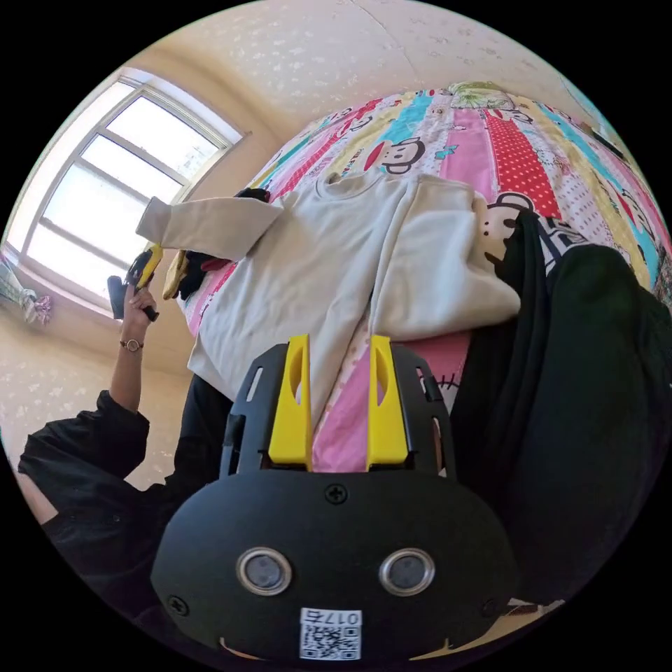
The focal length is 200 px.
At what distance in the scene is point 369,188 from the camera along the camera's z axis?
31.1cm

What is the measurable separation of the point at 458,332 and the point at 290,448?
184mm

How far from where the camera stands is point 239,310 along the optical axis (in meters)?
0.36

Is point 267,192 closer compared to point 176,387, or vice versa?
point 267,192

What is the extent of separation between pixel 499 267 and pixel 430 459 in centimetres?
22.5

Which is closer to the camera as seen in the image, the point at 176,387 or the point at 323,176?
the point at 323,176

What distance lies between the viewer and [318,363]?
0.769 feet

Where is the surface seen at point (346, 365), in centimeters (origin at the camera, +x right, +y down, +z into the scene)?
(1.1, 2.4, 22.5)

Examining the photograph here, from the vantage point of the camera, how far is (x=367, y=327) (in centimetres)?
22.7

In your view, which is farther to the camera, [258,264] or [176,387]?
[176,387]

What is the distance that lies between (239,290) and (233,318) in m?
0.07

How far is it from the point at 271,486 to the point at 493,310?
0.19 metres

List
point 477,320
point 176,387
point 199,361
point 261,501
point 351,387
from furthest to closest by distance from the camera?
point 176,387
point 199,361
point 351,387
point 477,320
point 261,501

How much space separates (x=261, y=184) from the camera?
0.71 meters

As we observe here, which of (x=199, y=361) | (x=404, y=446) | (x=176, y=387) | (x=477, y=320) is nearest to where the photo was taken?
(x=404, y=446)

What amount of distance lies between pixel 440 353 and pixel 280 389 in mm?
160

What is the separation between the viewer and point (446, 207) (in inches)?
8.03

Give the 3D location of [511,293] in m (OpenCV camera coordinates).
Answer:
(0.149, -0.043, 0.125)

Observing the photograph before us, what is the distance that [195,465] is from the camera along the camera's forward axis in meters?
0.34

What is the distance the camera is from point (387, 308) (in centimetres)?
18.7

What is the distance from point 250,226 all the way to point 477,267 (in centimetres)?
46.3

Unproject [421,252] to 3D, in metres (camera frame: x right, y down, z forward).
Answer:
(0.091, -0.100, 0.188)

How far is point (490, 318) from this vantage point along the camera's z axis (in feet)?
0.45
